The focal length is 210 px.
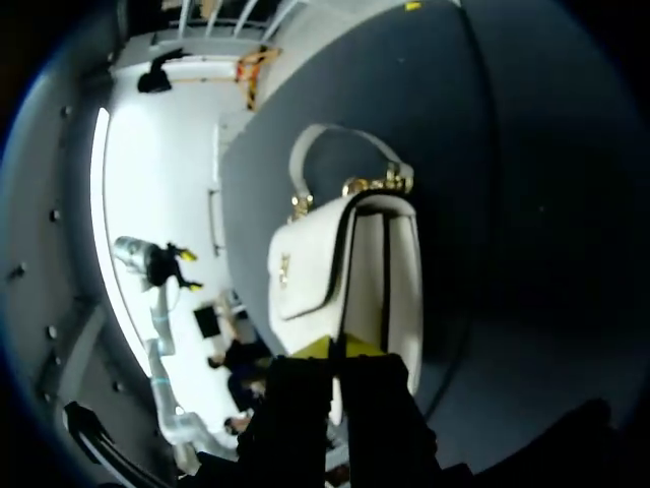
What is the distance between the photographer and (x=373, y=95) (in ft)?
0.516

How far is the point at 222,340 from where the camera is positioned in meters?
2.926

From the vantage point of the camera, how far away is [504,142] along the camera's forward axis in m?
0.087

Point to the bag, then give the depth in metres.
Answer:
(335, 275), 0.120 metres

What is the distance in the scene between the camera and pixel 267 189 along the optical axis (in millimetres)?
397

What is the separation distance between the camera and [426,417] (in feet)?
0.524

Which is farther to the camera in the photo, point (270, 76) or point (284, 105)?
point (270, 76)

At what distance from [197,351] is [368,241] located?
3.694 metres

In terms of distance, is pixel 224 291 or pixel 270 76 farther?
pixel 224 291

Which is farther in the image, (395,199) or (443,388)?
(443,388)

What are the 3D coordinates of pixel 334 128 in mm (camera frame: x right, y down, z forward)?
(0, -133, 205)

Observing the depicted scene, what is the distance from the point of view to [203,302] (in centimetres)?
263.6

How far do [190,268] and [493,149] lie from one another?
3.125 meters

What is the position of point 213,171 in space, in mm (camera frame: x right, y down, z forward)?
(-1576, -1058, 2349)

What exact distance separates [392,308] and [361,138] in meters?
0.152

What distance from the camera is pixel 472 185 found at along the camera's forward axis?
11.2cm

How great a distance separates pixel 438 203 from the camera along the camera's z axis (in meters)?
0.136
